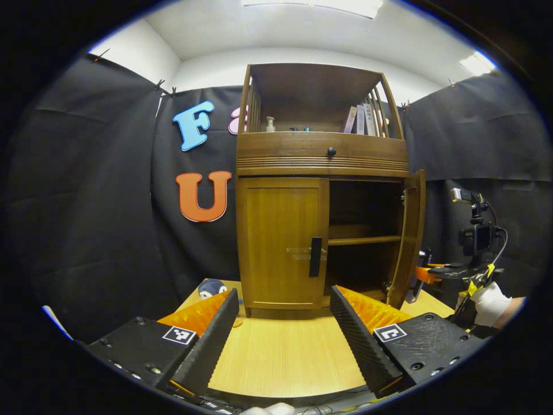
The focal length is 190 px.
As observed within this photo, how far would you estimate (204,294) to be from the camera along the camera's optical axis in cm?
49.4

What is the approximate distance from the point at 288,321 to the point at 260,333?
122 millimetres

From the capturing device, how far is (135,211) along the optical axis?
2.365ft

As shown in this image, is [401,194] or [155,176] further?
[155,176]

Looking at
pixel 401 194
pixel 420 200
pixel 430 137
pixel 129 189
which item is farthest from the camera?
pixel 430 137

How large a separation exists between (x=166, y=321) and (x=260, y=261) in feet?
1.548

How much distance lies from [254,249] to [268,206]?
0.155 m

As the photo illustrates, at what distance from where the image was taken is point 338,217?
32.54 inches

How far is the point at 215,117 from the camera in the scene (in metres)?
0.888

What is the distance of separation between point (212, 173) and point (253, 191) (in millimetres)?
499

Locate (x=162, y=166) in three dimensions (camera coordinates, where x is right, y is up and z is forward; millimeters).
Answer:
(-646, 261, 879)

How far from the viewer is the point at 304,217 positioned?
511 mm

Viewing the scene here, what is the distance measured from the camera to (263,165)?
50.2 cm

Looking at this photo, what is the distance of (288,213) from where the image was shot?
1.685 ft

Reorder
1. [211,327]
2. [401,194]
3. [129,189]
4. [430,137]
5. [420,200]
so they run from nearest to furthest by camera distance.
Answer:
[211,327] < [420,200] < [401,194] < [129,189] < [430,137]

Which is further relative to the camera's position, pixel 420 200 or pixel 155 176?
pixel 155 176

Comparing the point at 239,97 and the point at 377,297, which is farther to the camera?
the point at 239,97

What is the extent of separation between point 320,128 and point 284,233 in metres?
0.624

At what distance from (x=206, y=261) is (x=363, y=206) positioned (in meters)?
0.889

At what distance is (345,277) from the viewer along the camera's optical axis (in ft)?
2.399

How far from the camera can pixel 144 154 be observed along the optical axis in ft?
2.546

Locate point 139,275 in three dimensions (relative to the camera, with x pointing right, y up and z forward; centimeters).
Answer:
(-69.1, -37.4, 66.9)

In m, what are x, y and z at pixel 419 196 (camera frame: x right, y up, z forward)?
(0.363, 0.035, 0.368)
